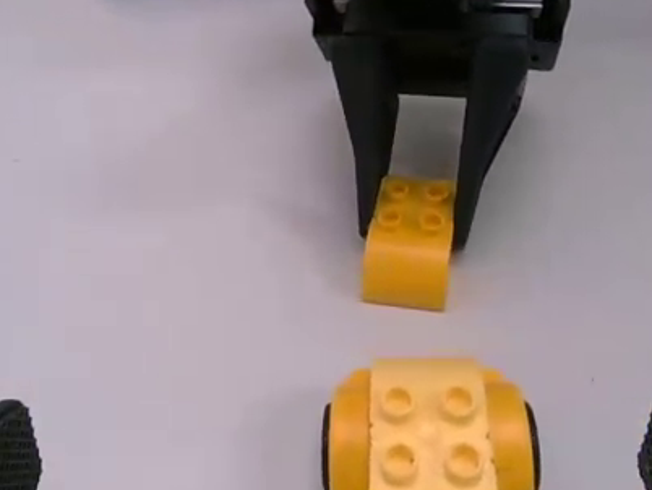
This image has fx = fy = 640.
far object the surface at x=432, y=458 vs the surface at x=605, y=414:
the surface at x=605, y=414
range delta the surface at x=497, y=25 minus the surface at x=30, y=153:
-114 millimetres
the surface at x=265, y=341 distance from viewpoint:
241 millimetres
